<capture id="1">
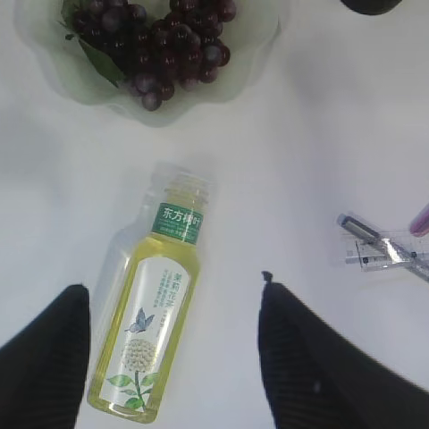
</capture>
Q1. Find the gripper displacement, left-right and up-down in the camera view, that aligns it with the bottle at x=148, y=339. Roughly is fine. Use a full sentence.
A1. In its own frame, the gripper should go toward the bottle at x=148, y=339 by 2 cm left and 16 cm down.

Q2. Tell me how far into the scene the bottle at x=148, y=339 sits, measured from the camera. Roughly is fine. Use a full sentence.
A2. The image puts the bottle at x=148, y=339 at a depth of 35 cm.

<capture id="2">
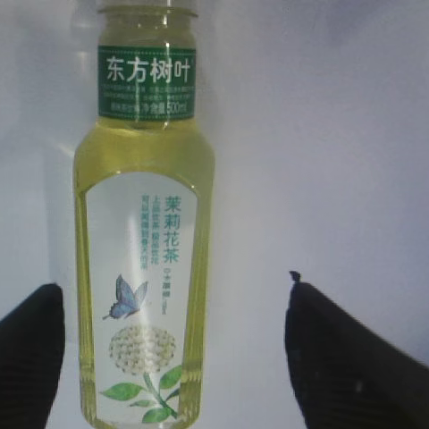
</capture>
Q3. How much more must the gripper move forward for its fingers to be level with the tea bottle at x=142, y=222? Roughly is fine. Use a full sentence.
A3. The along-axis distance from the fingertips to the tea bottle at x=142, y=222 works out to 5 cm.

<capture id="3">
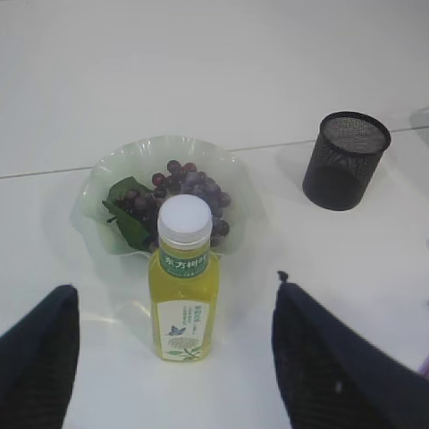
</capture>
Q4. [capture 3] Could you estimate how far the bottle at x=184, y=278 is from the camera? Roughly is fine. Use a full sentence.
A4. The image puts the bottle at x=184, y=278 at a depth of 35 cm.

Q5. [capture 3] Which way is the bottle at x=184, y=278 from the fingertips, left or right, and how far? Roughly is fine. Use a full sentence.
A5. Relative to the jaws, the side-to-side position of the bottle at x=184, y=278 is 1 cm right.

